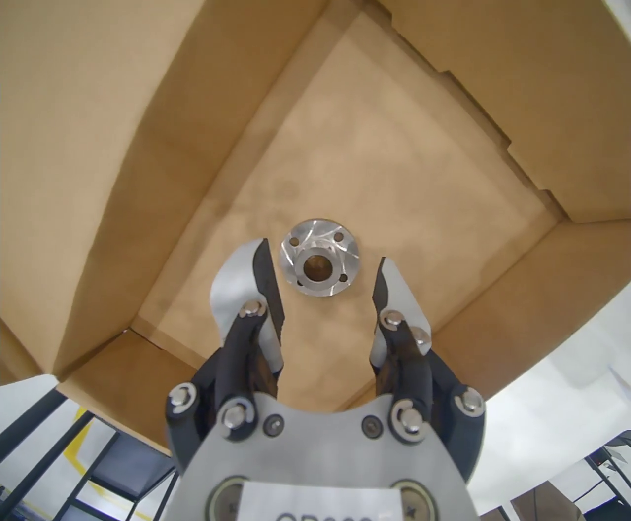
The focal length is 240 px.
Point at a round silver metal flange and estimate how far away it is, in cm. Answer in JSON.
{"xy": [319, 266], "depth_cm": 16.1}
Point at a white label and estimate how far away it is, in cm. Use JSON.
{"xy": [315, 503], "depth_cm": 4.7}
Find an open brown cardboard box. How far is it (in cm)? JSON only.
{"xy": [394, 163], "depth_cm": 14.3}
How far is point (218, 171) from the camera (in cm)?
14.6
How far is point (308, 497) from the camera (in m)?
0.05
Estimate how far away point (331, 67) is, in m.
0.13
